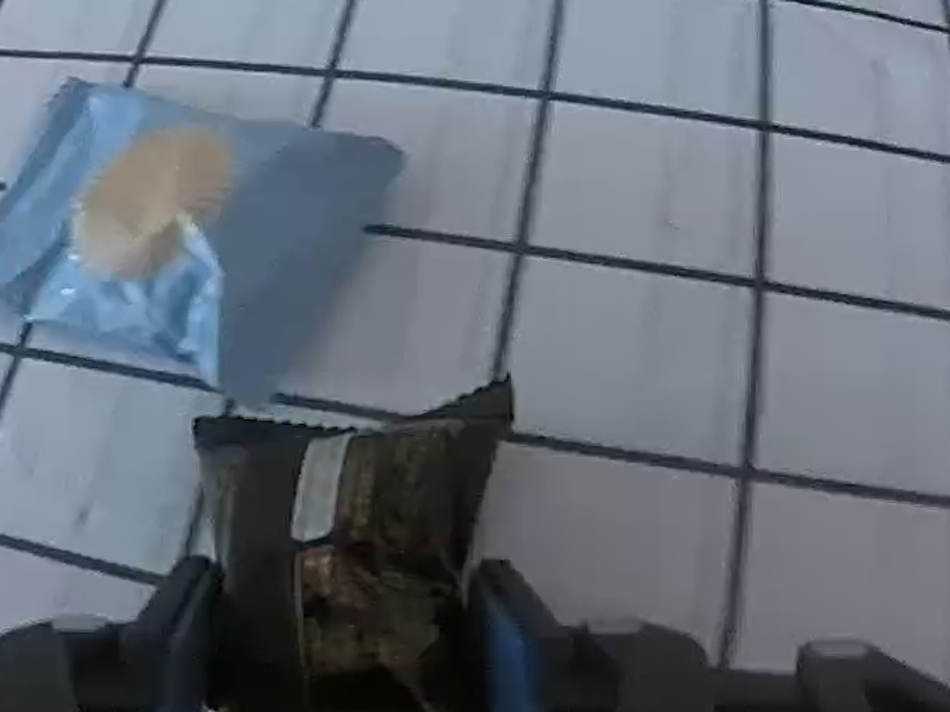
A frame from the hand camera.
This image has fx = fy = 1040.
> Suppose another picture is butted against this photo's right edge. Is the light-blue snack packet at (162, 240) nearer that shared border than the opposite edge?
no
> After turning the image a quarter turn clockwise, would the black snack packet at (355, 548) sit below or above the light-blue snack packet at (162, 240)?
below
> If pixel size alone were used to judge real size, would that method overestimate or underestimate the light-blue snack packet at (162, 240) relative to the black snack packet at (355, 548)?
underestimate
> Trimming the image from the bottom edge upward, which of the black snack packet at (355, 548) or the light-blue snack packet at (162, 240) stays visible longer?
the light-blue snack packet
